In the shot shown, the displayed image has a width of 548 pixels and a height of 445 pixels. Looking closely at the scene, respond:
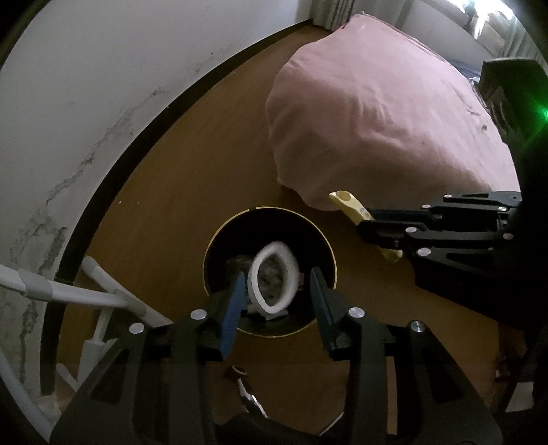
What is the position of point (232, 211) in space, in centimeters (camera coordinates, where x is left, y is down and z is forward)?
(13.0, -3.3, 62.0)

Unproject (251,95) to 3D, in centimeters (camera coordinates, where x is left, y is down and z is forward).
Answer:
(11.1, -59.1, 85.3)

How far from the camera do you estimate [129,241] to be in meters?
0.550

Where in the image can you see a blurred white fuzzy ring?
(272, 284)

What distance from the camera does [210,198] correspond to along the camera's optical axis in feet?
2.073

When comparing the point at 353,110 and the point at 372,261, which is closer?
the point at 353,110

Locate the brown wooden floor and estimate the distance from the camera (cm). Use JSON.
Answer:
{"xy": [192, 164], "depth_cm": 67.4}

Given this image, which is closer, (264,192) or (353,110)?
(353,110)

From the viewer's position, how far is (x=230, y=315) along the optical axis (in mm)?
81

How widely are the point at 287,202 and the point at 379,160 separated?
0.368 m

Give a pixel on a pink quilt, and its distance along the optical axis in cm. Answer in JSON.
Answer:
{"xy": [370, 113], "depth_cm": 30.3}

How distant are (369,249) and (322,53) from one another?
553mm

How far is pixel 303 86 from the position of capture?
12.33 inches

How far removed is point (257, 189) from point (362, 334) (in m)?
0.617

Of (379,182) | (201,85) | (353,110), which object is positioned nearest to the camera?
(353,110)

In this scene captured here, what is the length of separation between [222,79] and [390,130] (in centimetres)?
97.8

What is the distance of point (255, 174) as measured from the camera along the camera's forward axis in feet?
2.224

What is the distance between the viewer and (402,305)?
52.7 centimetres

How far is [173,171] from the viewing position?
65.8cm

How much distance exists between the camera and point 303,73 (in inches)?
12.40
